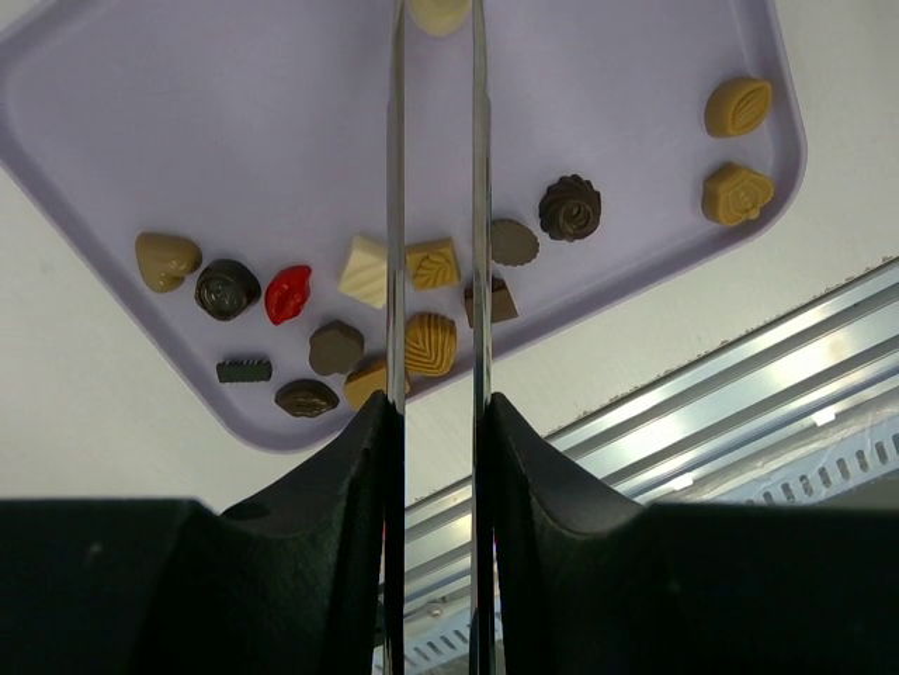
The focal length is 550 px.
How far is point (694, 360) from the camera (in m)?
0.291
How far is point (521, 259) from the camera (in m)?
0.247
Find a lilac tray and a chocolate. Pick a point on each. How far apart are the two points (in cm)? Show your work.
Lilac tray: at (219, 123), depth: about 23.6 cm
Chocolate: at (569, 204), depth: about 23.7 cm
Gap in the image plane: about 15.5 cm
Depth gap = 23.7 - 23.6 = 0.1 cm
Total distance = sqrt(gap in the image plane^2 + depth gap^2) = sqrt(15.5^2 + 0.1^2) = 15.5 cm
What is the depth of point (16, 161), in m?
0.237
